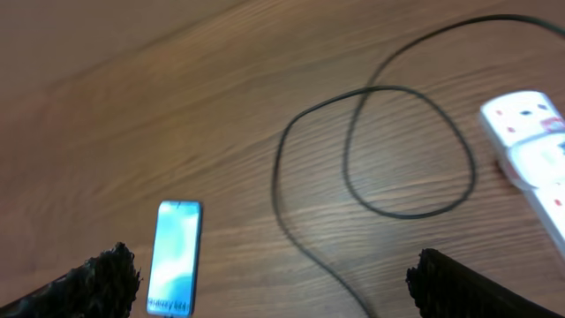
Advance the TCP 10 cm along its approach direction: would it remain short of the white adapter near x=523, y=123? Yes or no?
Yes
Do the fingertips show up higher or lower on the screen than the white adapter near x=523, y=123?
Lower
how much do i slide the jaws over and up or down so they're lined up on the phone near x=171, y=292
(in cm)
15.6 to the left, then 27.2 down
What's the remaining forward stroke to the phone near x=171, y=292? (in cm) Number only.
21.5
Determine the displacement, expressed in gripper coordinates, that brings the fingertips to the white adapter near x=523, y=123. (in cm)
26.9 to the right, then 2.5 down, then 23.3 forward
